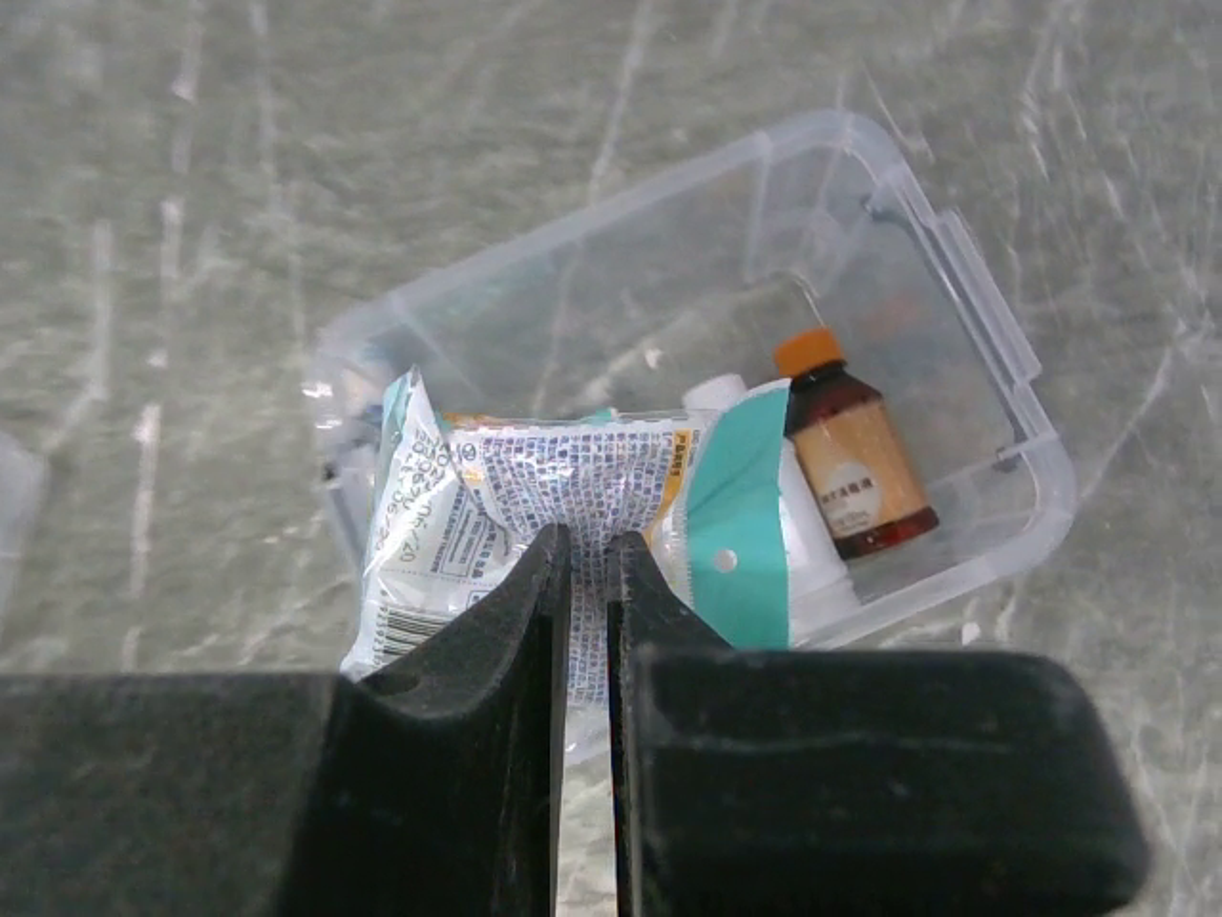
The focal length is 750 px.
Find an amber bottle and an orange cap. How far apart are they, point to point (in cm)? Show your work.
Amber bottle: at (867, 488), depth ≈ 30.9 cm
Orange cap: at (816, 348), depth ≈ 33.1 cm
Gap across the image ≈ 6.2 cm
Depth gap = 33.1 - 30.9 = 2.2 cm
Straight-line distance = sqrt(gap across the image^2 + depth gap^2) = sqrt(6.2^2 + 2.2^2) = 6.6 cm
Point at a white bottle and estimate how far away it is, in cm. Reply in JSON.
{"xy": [821, 593], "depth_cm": 30.5}
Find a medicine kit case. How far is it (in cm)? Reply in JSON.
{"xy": [669, 287], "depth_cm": 35.2}
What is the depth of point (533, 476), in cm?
14.3
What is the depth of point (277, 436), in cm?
37.9
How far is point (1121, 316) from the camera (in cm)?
35.9
